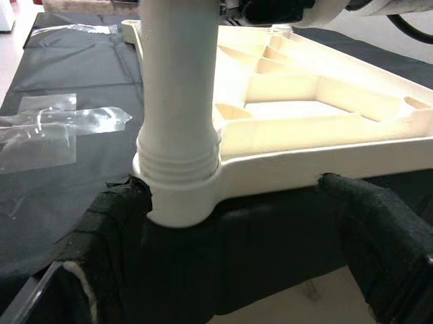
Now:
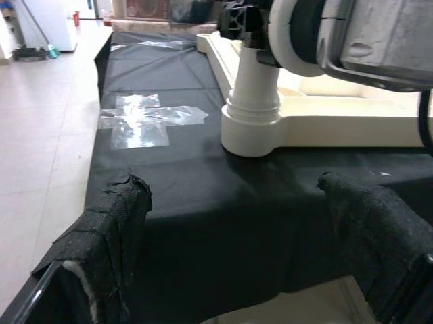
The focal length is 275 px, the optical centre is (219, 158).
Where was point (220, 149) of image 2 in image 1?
hidden
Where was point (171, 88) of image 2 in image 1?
[95, 84]
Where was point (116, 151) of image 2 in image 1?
[2, 176]
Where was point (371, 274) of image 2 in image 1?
on the gripper
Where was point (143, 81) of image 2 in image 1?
[62, 76]
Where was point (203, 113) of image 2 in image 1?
[126, 116]
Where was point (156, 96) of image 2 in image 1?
[74, 95]
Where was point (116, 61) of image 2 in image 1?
[33, 50]
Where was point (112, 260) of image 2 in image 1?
on the gripper
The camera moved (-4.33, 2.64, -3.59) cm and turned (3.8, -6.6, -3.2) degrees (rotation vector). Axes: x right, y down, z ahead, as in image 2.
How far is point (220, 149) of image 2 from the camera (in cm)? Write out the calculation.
Match in image 1: hidden, so can't triangulate
Depth: about 27.2 cm
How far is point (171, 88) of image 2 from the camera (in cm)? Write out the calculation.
Match in image 1: (95, 84)
Lens distortion: small
With the camera's turn undone = (95, 84) rotated by (-3.8, 6.6, 3.2) degrees = (136, 100)
Parallax in x = 136 - 171 = -35 px
Pixels from centre = 136 - 219 = -83 px
Depth = (focal length * move right - pixels from centre * move ahead) / parallax = (275 * (-4.33) - (-83) * (-3.59)) / (-35) = (-1190.75 - 297.97) / (-35) = -1488.72 / (-35) = 42.5 cm
